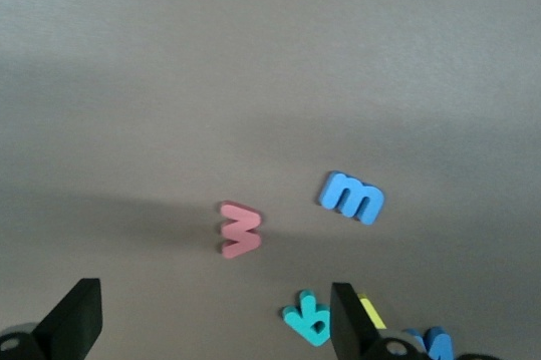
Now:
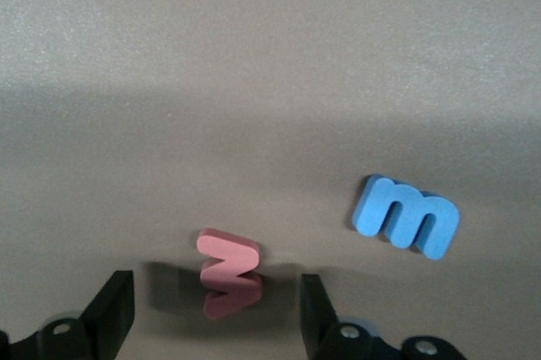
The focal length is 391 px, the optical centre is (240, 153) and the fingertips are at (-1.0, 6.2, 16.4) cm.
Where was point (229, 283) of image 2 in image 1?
[240, 235]
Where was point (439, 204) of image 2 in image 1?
[372, 191]
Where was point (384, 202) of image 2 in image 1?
[340, 188]
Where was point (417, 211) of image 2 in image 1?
[359, 195]
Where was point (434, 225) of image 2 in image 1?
[368, 204]
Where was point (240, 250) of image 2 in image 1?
[248, 214]
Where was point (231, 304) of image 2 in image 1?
[240, 248]
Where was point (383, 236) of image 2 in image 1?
[338, 209]
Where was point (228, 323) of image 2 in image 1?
[238, 259]
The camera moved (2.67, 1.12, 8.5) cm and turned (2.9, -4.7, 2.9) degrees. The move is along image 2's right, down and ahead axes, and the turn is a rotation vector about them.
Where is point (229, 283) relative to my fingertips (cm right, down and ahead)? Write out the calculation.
Same point in image 1: (240, 235)
Lens distortion: small
With the camera's turn undone = (240, 235) rotated by (-2.9, 4.7, -2.9) degrees = (277, 255)
Disparity in x = 277 - 229 = 48 px
Pixels from centre = 277 - 240 = 37 px
Depth = (focal length · move right - pixels from centre · move ahead) / disparity = (391 · 2.67 - 37 · 8.5) / 48 = (1043.97 - 314.5) / 48 = 729.47 / 48 = 15.2 cm
Right of the camera = (x - centre x) · depth / focal length = (229 - 240) · 15.2 / 391 = -0.4 cm
Down from the camera = (y - centre y) · depth / focal length = (283 - 153) · 15.2 / 391 = 5.1 cm
Offset = (right, down, depth) - fingertips = (-0.4, 5.1, 15.2) - (-1.0, 6.2, 16.4) = (0.6, -1.1, -1.2) cm
If I closed now, would that point be between the fingertips? maybe
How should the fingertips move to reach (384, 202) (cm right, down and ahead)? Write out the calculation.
Same point in image 1: (340, 188)
Lens distortion: small
With the camera's turn undone = (340, 188) rotated by (-2.9, 4.7, -2.9) degrees = (378, 203)
Disparity in x = 378 - 384 = -6 px, too small to triangulate
Estimated depth ≈ 14.7 cm
Right of the camera = (x - centre x) · depth / focal length = (384 - 240) · 14.7 / 391 = 5.4 cm
Down from the camera = (y - centre y) · depth / focal length = (202 - 153) · 14.7 / 391 = 1.8 cm
Offset = (right, down, depth) - fingertips = (5.4, 1.8, 14.7) - (-1.0, 6.2, 16.4) = (6.4, -4.4, -1.7) cm
If I closed now, would that point be between the fingertips? no
